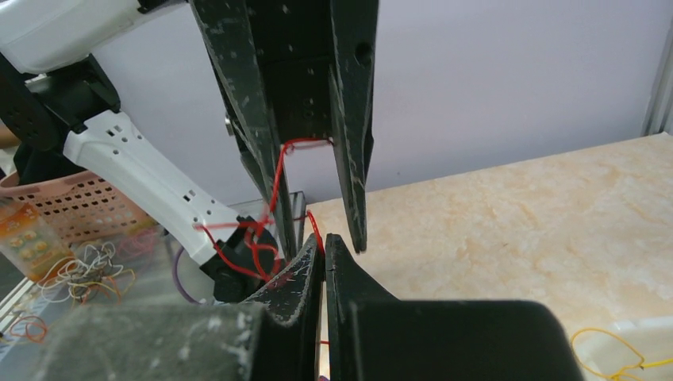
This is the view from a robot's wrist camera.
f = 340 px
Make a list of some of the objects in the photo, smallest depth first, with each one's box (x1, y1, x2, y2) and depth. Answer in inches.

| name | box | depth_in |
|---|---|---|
| white tray | [575, 316, 673, 381] | 11.6 |
| pink plastic basket | [0, 171, 153, 243] | 28.0 |

